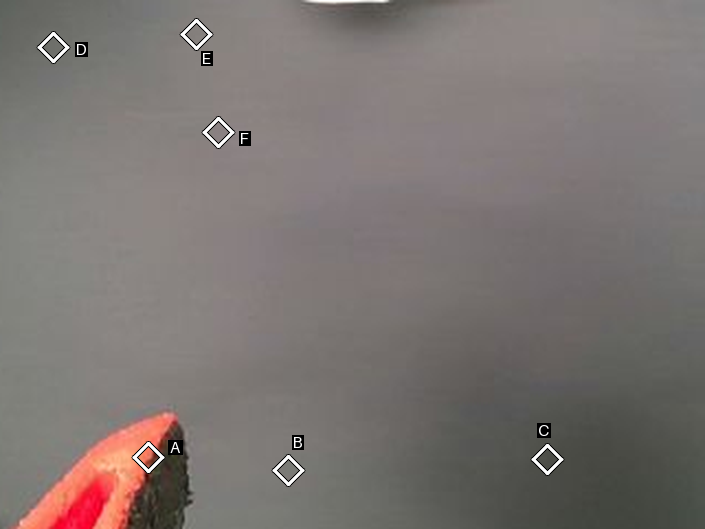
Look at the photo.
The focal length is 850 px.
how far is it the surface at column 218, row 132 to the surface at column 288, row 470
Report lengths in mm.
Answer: 108 millimeters
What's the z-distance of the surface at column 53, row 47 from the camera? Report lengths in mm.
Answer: 260 millimeters
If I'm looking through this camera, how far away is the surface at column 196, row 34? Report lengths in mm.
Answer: 252 millimeters
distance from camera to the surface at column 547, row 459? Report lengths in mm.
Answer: 258 millimeters
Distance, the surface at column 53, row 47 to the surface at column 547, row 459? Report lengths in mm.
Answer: 196 millimeters
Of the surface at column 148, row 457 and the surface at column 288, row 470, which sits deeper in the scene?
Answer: the surface at column 288, row 470
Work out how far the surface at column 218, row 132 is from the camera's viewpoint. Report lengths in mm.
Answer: 256 millimeters
